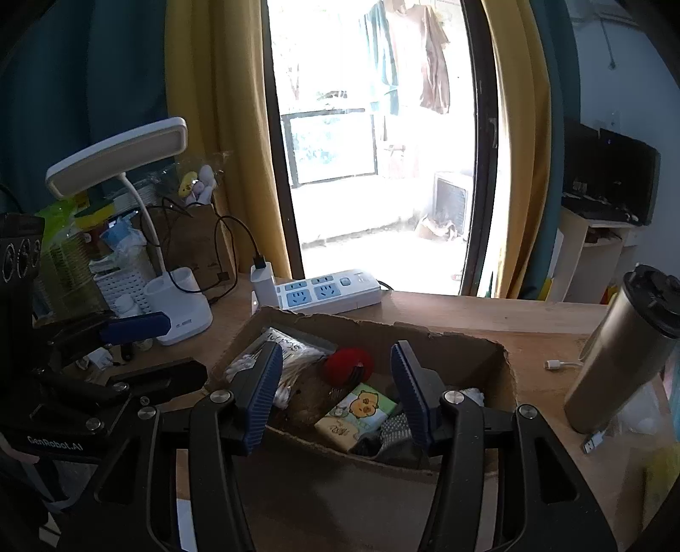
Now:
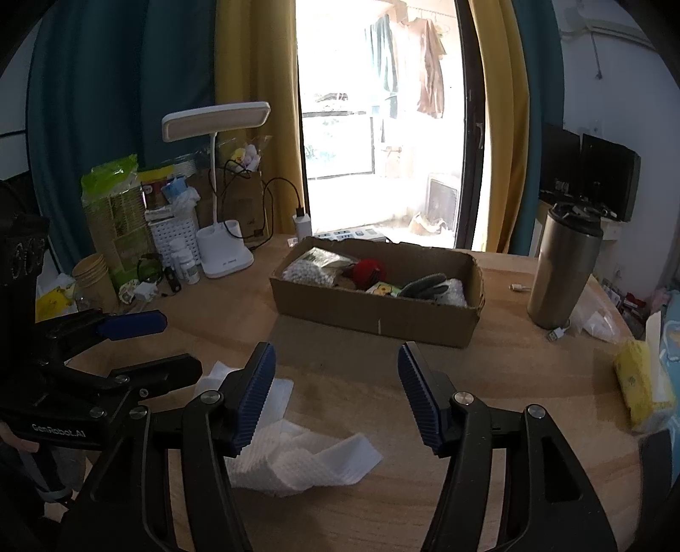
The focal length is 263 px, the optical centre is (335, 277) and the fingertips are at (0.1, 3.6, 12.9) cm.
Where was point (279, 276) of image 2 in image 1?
[221, 375]
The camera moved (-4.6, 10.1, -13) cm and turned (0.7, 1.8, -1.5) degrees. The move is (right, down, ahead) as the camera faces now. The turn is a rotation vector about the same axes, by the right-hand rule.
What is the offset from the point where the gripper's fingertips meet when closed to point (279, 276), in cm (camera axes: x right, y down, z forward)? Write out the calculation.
In image 1: (221, 375)
Lens distortion: too large to triangulate
Depth ≈ 35.2 cm
Right of the camera = (x - centre x) × depth / focal length = (279 - 335) × 35.2 / 263 = -7.5 cm
Down from the camera = (y - centre y) × depth / focal length = (276 - 277) × 35.2 / 263 = -0.1 cm
Offset = (right, down, depth) - fingertips = (-7.5, -0.1, 35.2) - (0.1, 3.6, 12.9) = (-7.6, -3.7, 22.3) cm
Would closing now pinch that exact spot? no
